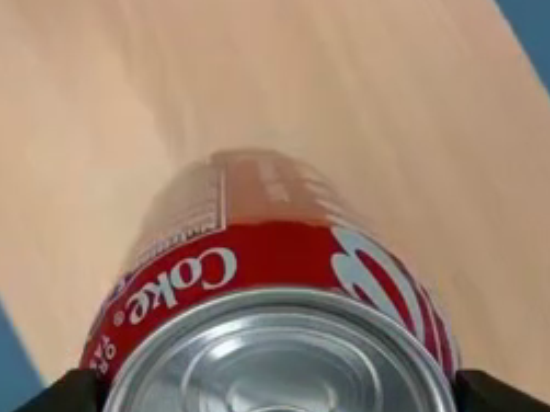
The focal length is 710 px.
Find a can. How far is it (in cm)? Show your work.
Pixel: (272, 351)
Endpoints: (111, 383), (452, 375)
Span in the image = √((452 - 111)² + (383 - 375)²) = 341 px
True span ≈ 4.7 cm
Depth = focal length · true span / span in the image = 710 · 4.7 / 341 = 9.8 cm
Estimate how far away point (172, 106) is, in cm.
25.5
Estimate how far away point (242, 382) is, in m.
0.100
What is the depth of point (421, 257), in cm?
26.4
